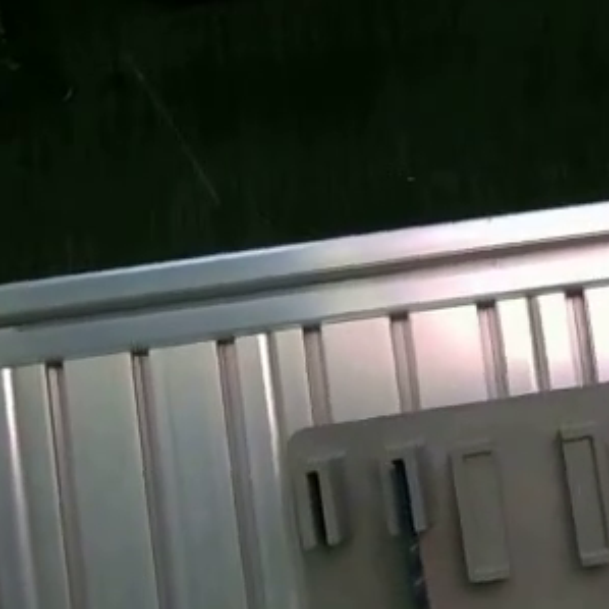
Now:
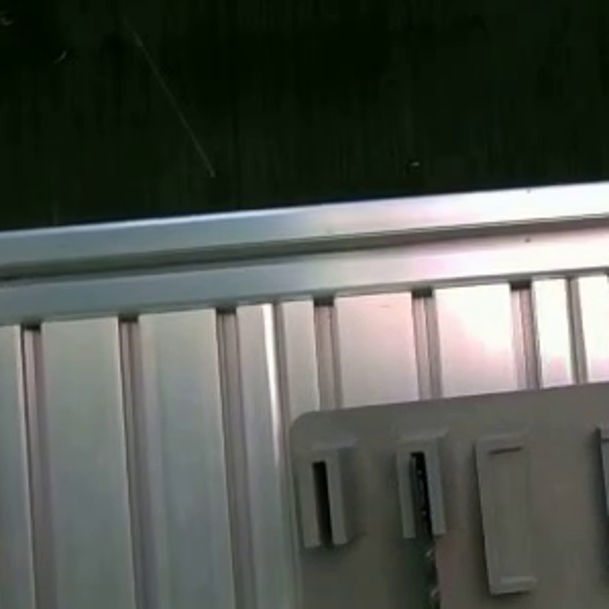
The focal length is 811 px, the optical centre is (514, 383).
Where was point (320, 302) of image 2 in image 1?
[308, 329]
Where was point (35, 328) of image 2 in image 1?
[58, 366]
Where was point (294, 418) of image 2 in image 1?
[290, 434]
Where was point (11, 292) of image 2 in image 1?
[35, 334]
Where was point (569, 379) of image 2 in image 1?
[534, 387]
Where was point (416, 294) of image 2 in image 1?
[394, 317]
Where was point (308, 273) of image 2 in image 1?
[297, 305]
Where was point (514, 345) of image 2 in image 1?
[483, 358]
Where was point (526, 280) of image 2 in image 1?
[491, 299]
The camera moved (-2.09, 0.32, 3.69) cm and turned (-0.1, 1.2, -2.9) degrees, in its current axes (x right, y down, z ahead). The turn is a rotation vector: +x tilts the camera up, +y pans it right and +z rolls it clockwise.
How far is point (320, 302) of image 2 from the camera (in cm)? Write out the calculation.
Same point in image 1: (308, 329)
Lens distortion: small
With the camera's turn undone = (308, 329) rotated by (0.1, -1.2, 2.9) degrees = (293, 316)
Shift in x = 293 - 320 = -27 px
Pixels from centre = 293 - 514 = -221 px
Depth = (focal length * move right - pixels from centre * move ahead) / shift = (811 * (-2.09) - (-221) * 3.69) / (-27) = (-1694.99 - (-815.49)) / (-27) = -879.5 / (-27) = 32.6 cm
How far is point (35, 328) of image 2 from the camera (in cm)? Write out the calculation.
Same point in image 1: (58, 366)
Lens distortion: small
With the camera's turn undone = (58, 366) rotated by (0.1, -1.2, 2.9) degrees = (37, 341)
Shift in y = 341 - 328 = 13 px
Pixels from centre = 341 - 383 = -42 px
Depth = (focal length * move down - pixels from centre * move ahead) / shift = (811 * 0.32 - (-42) * 3.69) / 13 = (259.52 - (-154.98)) / 13 = 414.5 / 13 = 31.9 cm
